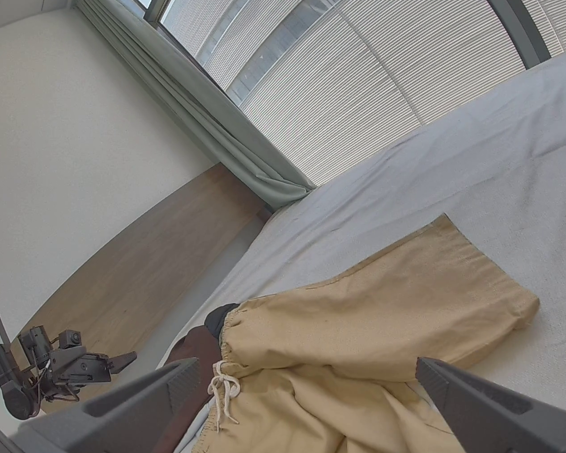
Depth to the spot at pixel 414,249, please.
0.309 m
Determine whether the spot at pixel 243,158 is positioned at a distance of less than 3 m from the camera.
yes
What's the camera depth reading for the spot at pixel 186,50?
1.231 m
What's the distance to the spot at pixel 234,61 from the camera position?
1.179 m
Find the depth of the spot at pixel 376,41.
0.841 m
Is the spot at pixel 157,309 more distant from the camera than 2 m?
no
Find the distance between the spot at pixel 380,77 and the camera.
0.915 m
